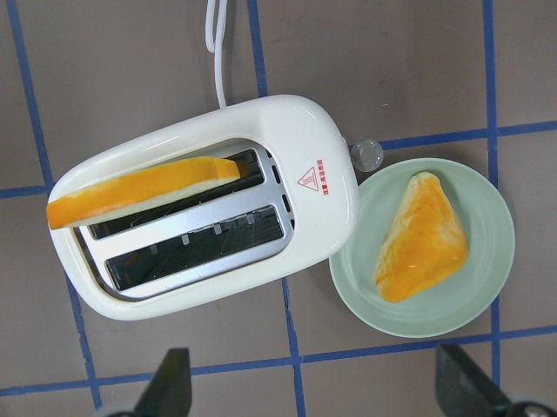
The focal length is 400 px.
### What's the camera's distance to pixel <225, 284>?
I'd say 294 mm.

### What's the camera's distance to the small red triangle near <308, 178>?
I'd say 278 mm.

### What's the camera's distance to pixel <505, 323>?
I'd say 472 mm.

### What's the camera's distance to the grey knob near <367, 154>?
I'd say 300 mm.

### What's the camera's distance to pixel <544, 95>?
I'd say 423 mm.

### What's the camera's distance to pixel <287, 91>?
I'd say 423 mm.

